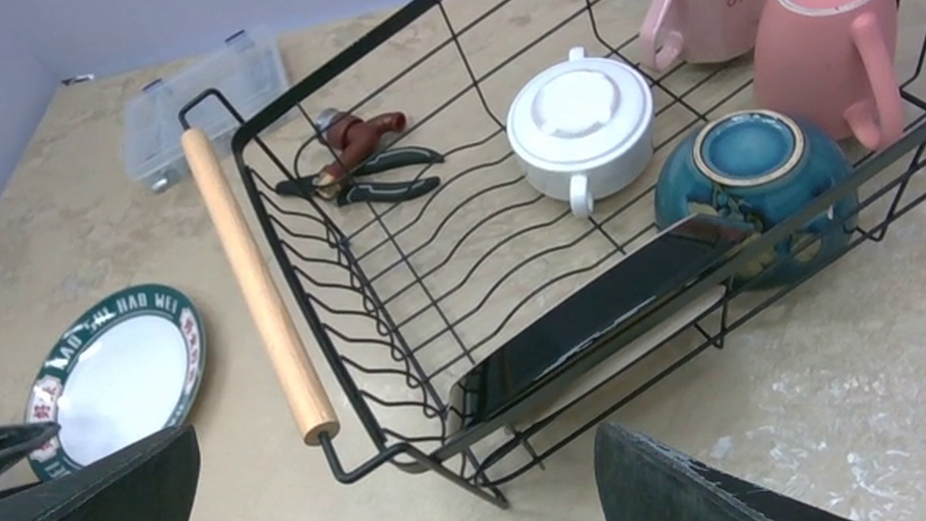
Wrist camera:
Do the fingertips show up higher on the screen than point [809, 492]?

yes

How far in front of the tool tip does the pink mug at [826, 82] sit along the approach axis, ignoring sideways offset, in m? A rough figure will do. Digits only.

0.30

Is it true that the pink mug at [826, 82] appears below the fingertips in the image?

no

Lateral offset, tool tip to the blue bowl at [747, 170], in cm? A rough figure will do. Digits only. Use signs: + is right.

21

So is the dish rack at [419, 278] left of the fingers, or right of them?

right

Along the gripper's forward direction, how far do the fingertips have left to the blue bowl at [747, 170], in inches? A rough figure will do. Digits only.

10

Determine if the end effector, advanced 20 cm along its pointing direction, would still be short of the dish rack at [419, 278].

yes

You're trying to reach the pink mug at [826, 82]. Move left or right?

right

